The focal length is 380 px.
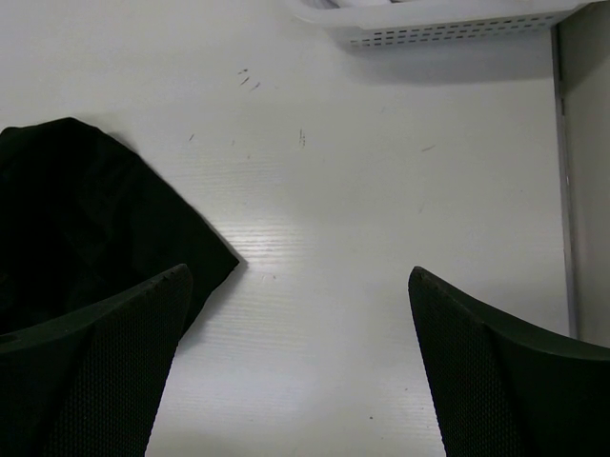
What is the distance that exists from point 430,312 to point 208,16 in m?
0.407

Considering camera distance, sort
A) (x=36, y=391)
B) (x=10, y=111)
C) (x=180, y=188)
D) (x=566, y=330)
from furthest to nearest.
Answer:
(x=10, y=111) > (x=180, y=188) > (x=566, y=330) > (x=36, y=391)

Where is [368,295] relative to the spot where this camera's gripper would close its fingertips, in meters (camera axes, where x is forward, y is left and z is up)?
(0.196, -0.056, -0.045)

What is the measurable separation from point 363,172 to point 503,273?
15.4 centimetres

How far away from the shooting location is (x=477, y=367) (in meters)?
0.085

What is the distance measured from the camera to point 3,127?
16.84 inches

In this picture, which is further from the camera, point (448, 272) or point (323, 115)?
point (323, 115)

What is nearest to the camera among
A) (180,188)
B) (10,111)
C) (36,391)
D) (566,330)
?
(36,391)

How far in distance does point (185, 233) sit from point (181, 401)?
16.4 centimetres

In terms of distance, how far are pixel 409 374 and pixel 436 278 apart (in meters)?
0.240

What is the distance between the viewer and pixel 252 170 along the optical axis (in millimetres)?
375

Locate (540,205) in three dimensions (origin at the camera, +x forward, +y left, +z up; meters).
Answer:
(0.328, -0.201, 0.018)

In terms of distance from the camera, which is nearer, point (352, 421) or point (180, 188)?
point (352, 421)

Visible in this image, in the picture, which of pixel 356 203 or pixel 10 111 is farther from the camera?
pixel 10 111

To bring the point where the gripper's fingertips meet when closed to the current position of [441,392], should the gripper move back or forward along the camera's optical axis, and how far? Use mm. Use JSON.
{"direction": "back", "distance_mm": 40}

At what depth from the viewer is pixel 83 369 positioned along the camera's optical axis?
80mm

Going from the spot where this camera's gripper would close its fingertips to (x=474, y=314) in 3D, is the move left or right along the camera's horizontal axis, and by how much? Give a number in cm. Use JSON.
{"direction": "right", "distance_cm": 4.6}

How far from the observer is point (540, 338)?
0.078m

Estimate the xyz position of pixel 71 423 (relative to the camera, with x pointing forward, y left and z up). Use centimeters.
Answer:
(7.7, 5.0, -4.1)

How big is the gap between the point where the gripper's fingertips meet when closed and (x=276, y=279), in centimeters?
21.5

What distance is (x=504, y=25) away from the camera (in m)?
0.309

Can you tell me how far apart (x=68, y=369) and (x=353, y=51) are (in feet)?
1.206

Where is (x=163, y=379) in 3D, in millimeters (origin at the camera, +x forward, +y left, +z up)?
(123, 50, -51)

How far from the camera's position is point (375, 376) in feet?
1.106

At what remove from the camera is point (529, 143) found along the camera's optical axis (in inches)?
13.17

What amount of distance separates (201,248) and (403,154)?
0.212m

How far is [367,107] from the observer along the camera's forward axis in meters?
0.362
